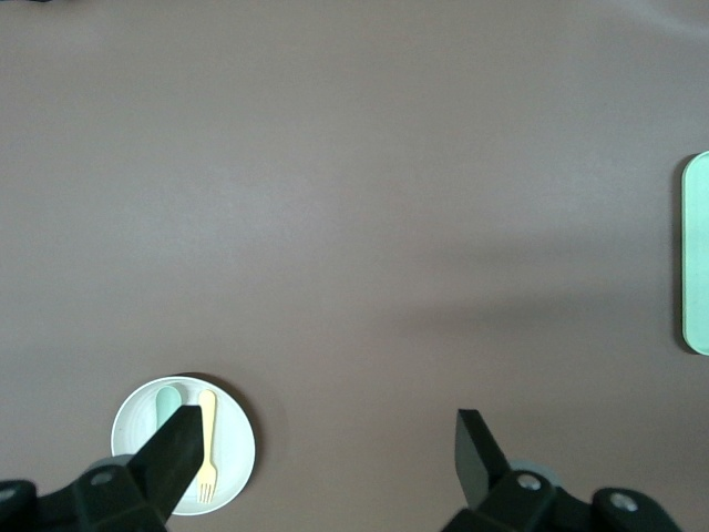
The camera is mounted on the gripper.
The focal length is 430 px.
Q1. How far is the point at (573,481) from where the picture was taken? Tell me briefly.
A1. About 58.5 centimeters.

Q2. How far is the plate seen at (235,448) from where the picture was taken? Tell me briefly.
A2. About 59.7 centimeters.

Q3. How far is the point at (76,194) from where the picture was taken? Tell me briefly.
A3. About 57.7 centimeters.

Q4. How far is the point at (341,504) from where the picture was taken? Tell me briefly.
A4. About 59.9 centimeters.

